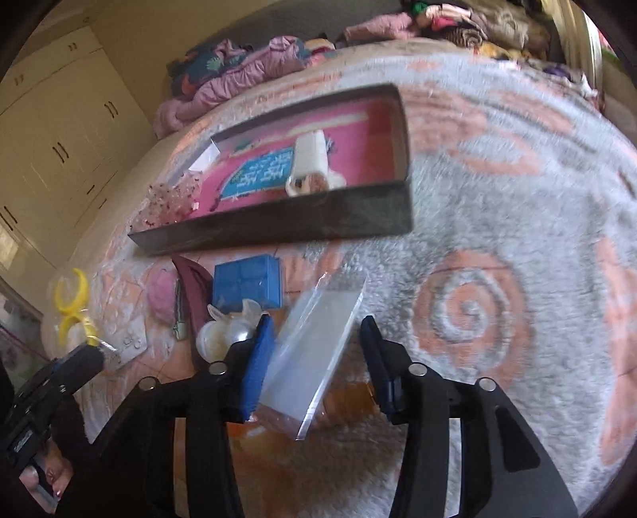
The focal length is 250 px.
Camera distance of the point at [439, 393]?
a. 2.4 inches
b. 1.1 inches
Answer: a
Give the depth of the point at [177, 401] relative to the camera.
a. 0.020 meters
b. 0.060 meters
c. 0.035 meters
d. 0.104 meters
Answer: b
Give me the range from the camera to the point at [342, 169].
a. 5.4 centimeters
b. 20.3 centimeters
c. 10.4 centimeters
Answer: b
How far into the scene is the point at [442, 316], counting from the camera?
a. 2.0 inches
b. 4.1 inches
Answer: b
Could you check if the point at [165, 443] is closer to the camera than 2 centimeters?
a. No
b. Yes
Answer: a
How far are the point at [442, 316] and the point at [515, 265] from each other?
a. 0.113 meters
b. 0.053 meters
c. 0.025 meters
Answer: b
